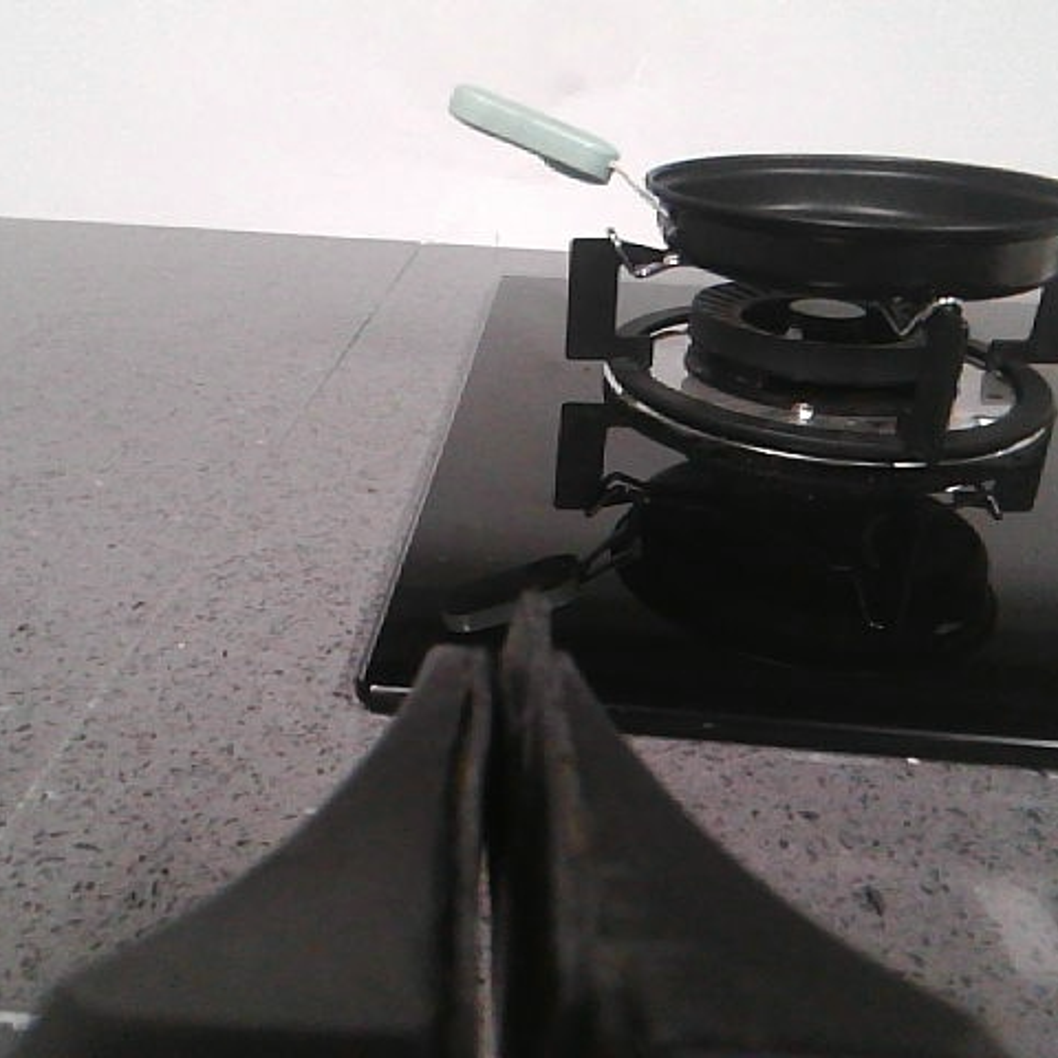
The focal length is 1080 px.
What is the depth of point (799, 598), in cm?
30.2
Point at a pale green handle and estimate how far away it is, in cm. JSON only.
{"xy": [576, 153], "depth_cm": 38.7}
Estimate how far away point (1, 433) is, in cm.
39.5
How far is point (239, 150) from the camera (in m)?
0.706
